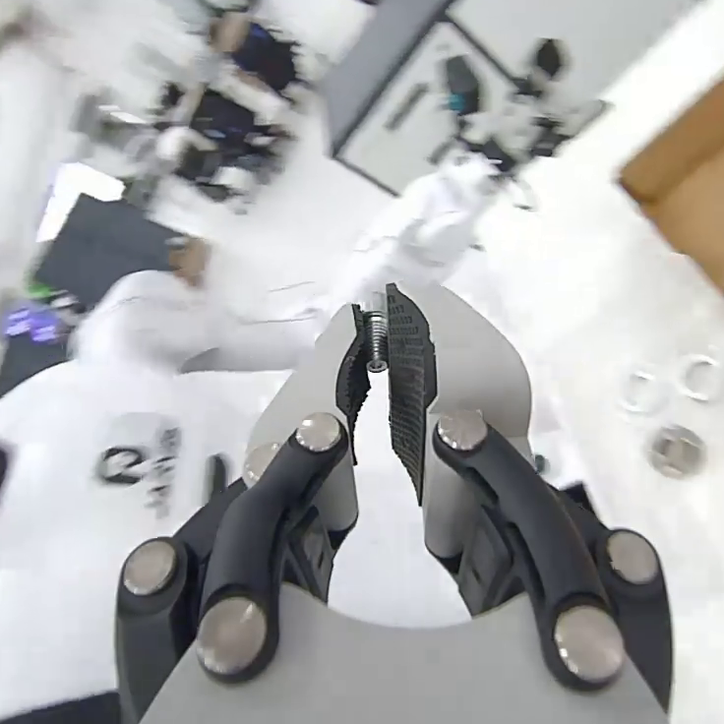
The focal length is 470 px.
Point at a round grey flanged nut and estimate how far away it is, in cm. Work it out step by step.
Location: (676, 448)
Edges: (649, 452), (704, 452)
Size in the image = 704 − 649 = 55 px
Real size ≈ 5.6 cm
Distance from the camera = focal length × real size ÷ size in the image = 470 × 5.6 ÷ 55 = 47.9 cm
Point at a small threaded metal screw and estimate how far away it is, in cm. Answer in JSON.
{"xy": [374, 334], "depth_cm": 12.8}
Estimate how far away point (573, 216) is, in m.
0.74
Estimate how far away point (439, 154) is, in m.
1.03
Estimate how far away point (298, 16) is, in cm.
462.0
